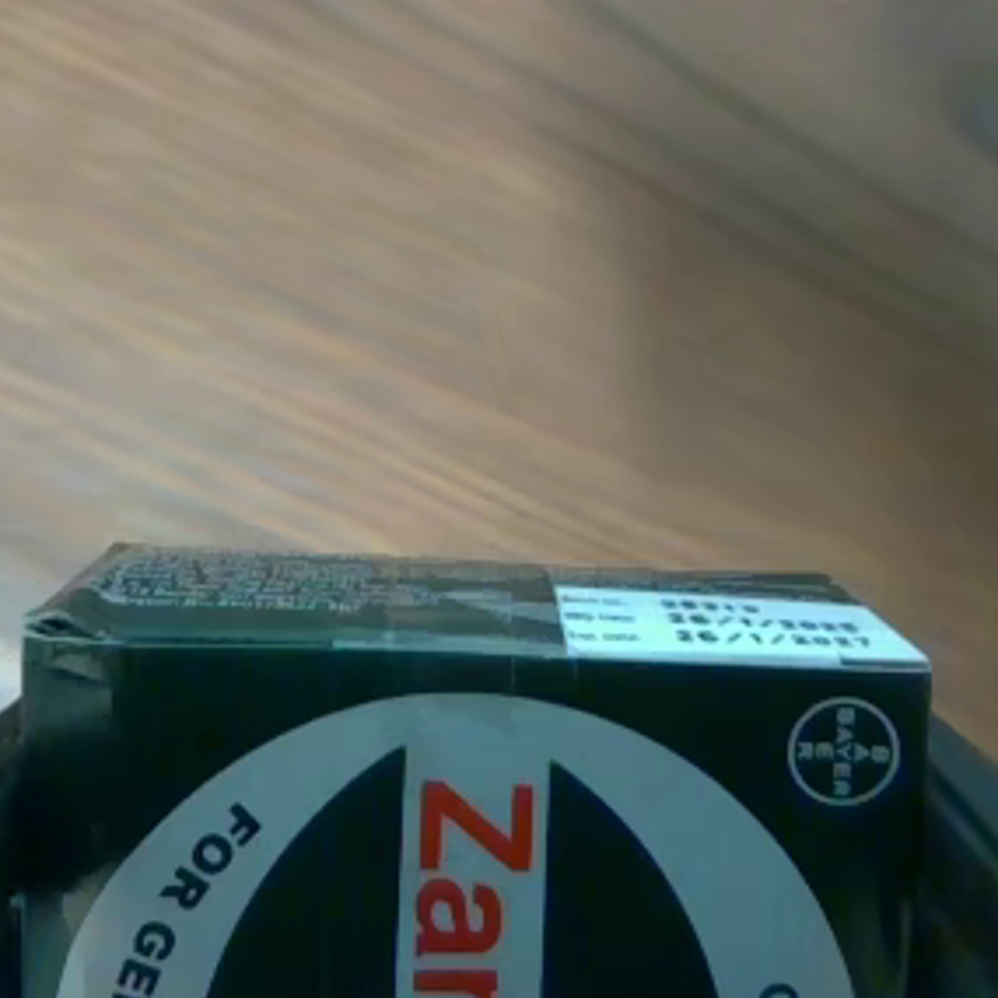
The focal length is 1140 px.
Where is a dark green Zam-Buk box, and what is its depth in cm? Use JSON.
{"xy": [407, 775], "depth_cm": 7.4}
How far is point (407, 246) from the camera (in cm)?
28.1
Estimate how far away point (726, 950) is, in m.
0.08
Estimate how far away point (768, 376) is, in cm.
28.8
